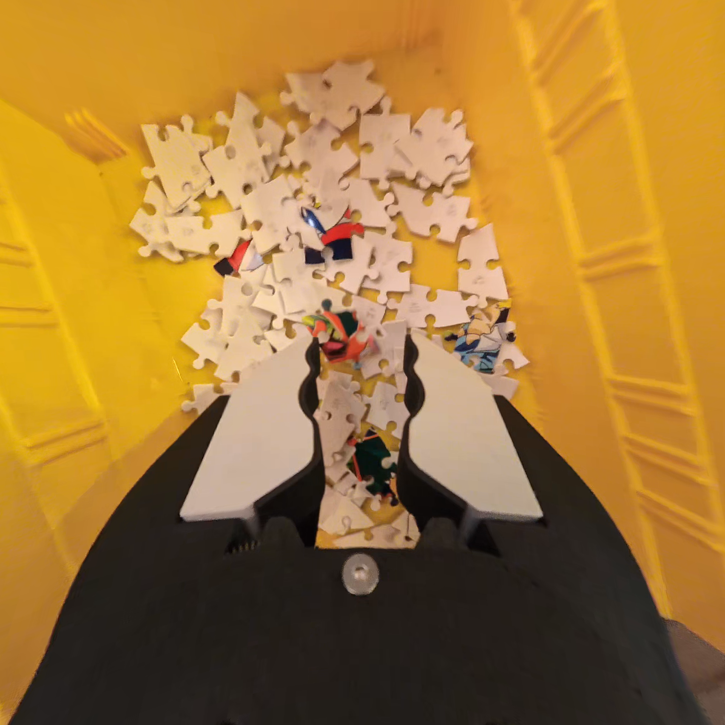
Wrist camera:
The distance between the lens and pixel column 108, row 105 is 14 centimetres.
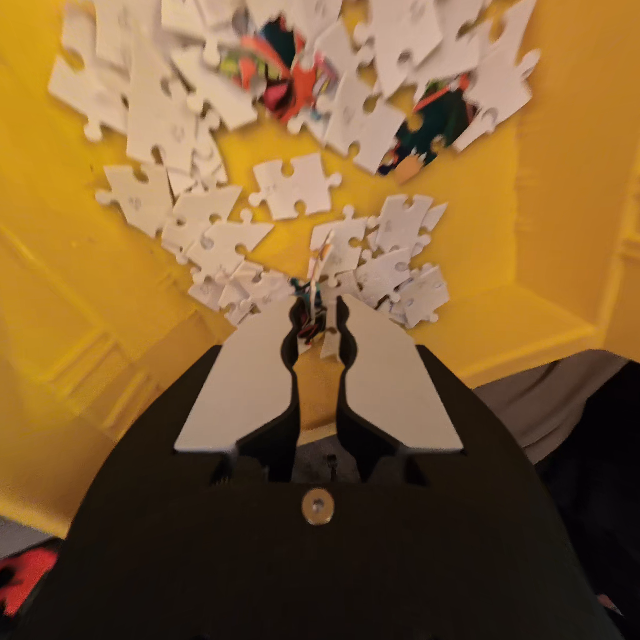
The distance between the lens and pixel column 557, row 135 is 11 centimetres.
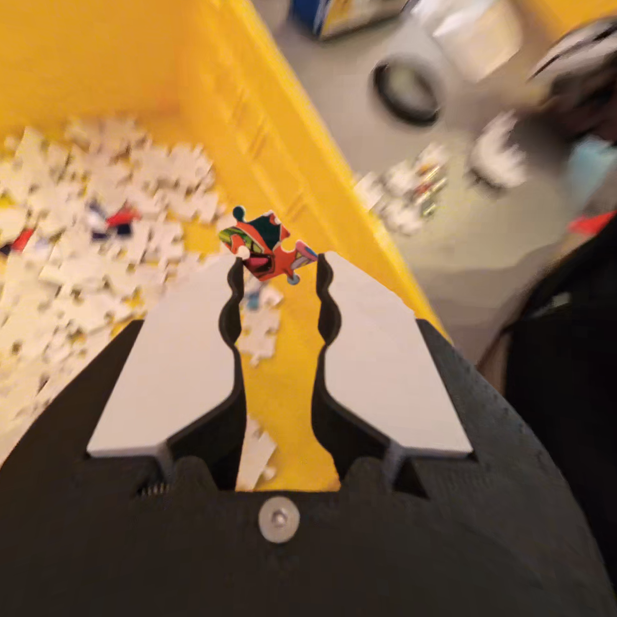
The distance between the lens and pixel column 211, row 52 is 19 centimetres.
